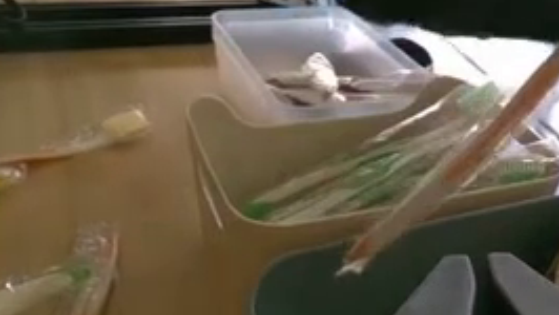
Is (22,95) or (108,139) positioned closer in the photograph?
(108,139)

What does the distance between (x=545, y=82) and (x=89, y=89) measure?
0.447 meters

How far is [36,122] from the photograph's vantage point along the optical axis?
0.546 metres

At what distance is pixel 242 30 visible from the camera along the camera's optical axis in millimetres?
590

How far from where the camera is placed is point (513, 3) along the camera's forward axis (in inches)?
8.73

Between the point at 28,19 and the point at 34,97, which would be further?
the point at 28,19

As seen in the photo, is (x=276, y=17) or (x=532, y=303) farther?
(x=276, y=17)

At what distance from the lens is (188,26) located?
69.5cm

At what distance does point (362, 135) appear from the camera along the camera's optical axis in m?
0.441

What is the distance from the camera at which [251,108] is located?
0.492m

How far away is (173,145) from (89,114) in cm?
8.0

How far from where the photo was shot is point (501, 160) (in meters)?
0.387

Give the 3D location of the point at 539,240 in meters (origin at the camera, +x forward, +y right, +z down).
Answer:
(0.343, 0.137, 0.044)

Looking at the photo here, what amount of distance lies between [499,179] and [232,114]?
0.163m

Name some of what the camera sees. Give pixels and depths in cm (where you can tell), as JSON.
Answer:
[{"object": "white bin", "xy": [297, 49], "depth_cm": 61.0}, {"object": "orange-handled toothbrush", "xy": [461, 152]}]

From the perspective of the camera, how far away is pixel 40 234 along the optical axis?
0.433 meters

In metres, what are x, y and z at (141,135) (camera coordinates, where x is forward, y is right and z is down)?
(0.538, -0.098, -0.016)

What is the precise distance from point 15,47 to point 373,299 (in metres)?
0.459
